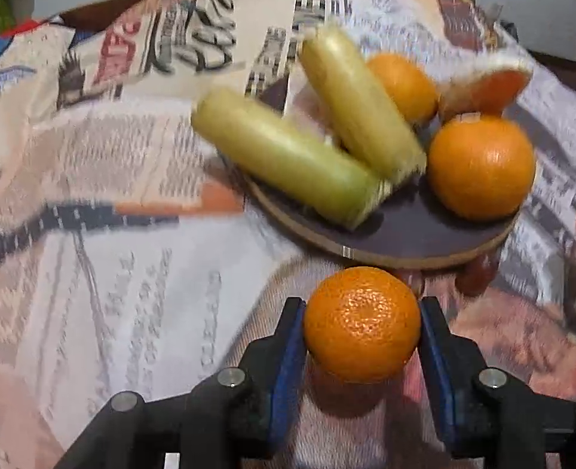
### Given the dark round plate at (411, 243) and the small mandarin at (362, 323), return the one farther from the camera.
the dark round plate

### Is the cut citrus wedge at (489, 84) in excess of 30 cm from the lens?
no

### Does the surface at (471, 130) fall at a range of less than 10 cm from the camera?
no

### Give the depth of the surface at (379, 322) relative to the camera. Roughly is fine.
10 cm

